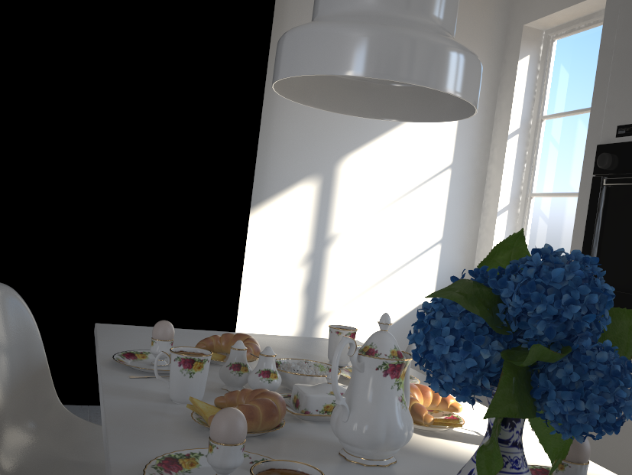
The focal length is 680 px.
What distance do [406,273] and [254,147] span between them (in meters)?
1.23

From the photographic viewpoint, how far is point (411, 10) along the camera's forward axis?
3.66ft

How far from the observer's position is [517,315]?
68 cm

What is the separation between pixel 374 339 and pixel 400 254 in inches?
121

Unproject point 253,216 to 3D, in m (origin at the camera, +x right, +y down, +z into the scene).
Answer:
(-0.35, -0.11, 3.78)

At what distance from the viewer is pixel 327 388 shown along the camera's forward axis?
124 cm

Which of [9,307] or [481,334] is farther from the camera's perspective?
[9,307]

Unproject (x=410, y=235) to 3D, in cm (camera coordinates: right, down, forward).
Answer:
(58, -1, 409)

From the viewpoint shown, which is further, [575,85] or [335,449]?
[575,85]

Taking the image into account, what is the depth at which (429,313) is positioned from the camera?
2.34 feet

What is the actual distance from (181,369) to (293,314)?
268cm

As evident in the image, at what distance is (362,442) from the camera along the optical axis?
991 millimetres

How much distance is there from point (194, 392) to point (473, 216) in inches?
128

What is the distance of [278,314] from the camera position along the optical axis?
152 inches

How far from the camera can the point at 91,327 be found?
3343 millimetres

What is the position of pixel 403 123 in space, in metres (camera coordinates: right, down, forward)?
(0.52, -0.68, 4.04)

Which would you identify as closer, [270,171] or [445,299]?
[445,299]

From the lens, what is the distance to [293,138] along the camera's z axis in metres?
3.83

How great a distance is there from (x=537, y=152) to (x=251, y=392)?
3.34 m

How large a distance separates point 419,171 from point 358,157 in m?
0.40

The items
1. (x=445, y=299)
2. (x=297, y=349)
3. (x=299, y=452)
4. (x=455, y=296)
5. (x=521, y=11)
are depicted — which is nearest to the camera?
(x=455, y=296)

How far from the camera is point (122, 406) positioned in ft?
3.84

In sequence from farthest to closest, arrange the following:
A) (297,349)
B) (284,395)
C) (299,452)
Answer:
1. (297,349)
2. (284,395)
3. (299,452)
